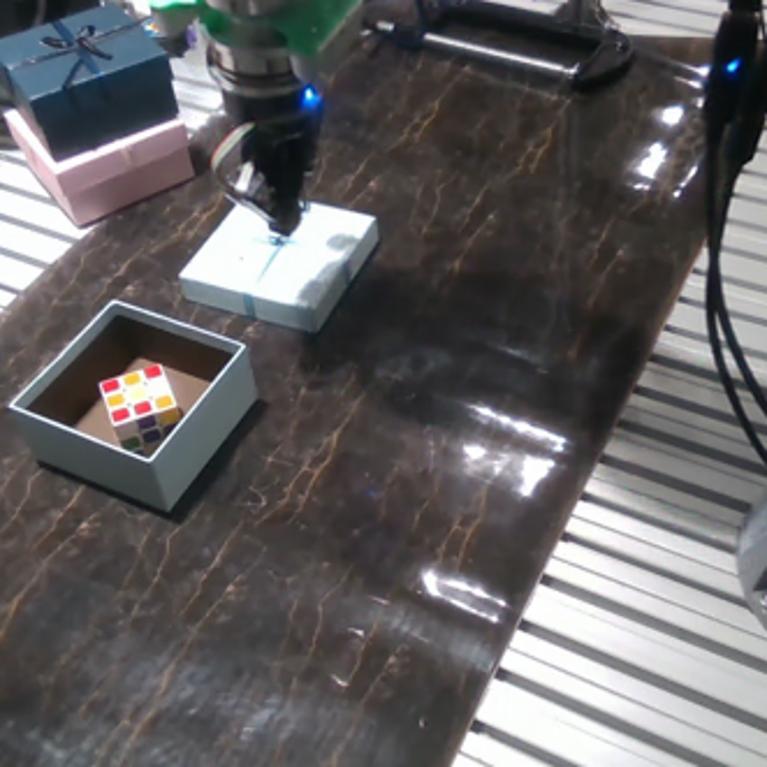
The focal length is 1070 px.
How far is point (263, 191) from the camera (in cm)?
88.8
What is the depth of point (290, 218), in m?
0.963
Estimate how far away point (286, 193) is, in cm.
93.1
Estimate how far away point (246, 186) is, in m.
0.872
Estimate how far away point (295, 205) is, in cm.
96.9
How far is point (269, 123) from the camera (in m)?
0.845
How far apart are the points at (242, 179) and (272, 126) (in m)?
0.054
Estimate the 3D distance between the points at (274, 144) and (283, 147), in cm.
0.8
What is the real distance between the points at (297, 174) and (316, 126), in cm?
4.5
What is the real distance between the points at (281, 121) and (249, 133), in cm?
3.1
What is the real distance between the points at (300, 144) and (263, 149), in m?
0.051
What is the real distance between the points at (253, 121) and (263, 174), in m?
0.079
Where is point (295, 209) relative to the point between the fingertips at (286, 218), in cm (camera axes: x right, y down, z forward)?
0.9, -0.7, -0.7
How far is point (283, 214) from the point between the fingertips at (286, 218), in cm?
2.5
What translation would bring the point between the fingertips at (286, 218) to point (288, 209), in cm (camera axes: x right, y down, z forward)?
0.5, -0.4, -2.7
